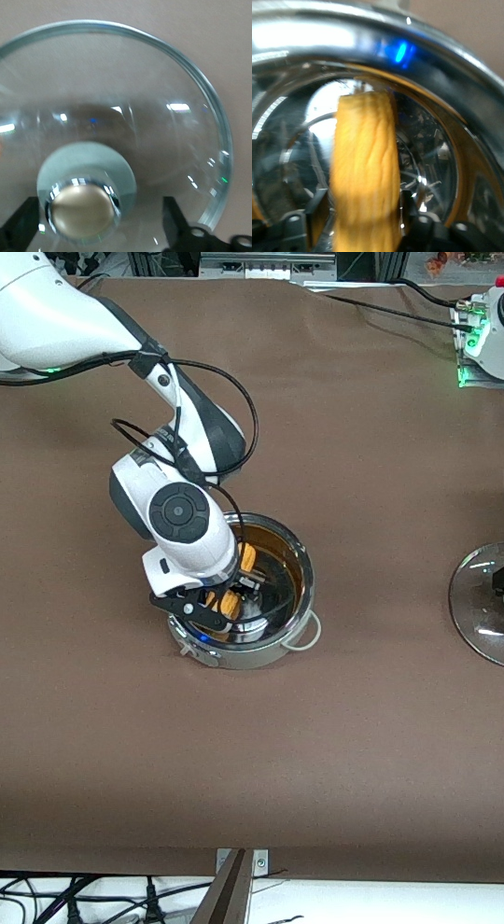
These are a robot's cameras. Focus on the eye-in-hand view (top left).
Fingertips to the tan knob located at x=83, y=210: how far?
About 31 mm.

